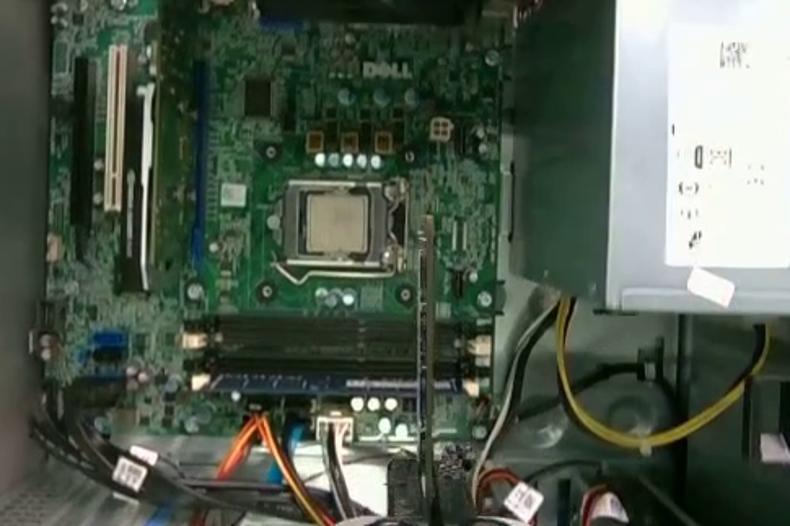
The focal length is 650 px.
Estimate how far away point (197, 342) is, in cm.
33.2
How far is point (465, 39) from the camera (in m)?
0.353
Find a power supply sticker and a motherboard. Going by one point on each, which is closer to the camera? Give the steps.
Power supply sticker: pixel (733, 77), depth ≈ 21.3 cm
Motherboard: pixel (251, 166), depth ≈ 35.1 cm
Depths: 21.3 < 35.1
Closer to the camera: power supply sticker
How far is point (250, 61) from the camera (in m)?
0.350
